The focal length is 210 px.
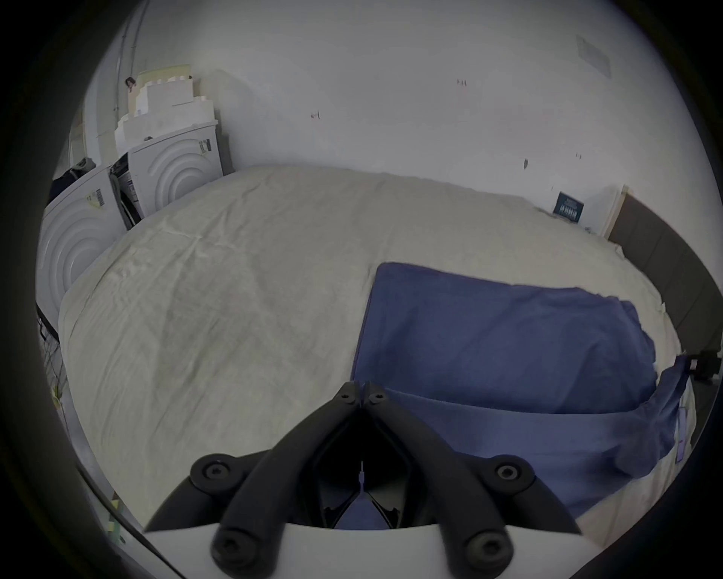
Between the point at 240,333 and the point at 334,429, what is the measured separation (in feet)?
0.66

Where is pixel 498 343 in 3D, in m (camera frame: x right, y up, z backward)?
(0.157, -0.061, -0.210)

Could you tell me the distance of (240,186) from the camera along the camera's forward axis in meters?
0.64

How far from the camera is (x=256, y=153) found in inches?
38.28

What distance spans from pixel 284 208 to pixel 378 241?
0.27 meters

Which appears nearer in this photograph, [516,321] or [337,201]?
[516,321]

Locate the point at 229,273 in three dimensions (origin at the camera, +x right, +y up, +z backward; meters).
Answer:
(-0.208, 0.025, -0.292)

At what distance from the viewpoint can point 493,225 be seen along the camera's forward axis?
17.73 inches

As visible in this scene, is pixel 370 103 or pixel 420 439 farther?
pixel 370 103

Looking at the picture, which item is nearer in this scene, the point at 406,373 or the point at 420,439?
the point at 420,439

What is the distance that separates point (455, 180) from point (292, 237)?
31.46 inches

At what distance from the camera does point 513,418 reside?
5.70 inches

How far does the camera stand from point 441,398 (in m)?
0.17

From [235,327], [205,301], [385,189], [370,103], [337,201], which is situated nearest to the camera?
[235,327]

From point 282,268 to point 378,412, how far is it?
0.27 meters

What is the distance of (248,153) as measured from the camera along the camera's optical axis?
0.98 meters

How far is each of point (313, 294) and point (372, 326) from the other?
0.09 meters

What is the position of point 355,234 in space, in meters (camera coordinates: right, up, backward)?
(-0.013, 0.100, -0.375)

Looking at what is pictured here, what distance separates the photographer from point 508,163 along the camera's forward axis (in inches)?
26.37

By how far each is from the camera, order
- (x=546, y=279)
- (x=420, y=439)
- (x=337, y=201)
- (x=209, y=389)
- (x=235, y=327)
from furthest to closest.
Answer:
(x=337, y=201), (x=546, y=279), (x=235, y=327), (x=209, y=389), (x=420, y=439)

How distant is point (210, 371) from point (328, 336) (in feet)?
0.45

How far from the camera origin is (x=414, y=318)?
237 millimetres

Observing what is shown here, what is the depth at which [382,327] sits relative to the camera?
228 mm
